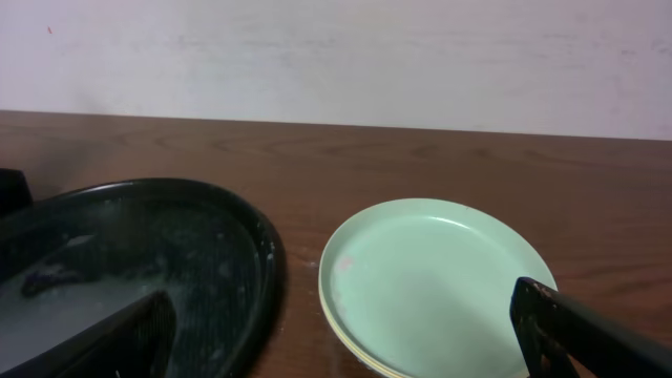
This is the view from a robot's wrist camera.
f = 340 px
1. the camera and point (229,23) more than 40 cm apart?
yes
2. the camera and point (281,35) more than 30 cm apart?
yes
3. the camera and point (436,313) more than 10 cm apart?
yes
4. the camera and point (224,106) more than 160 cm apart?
no
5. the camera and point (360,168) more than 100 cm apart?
no
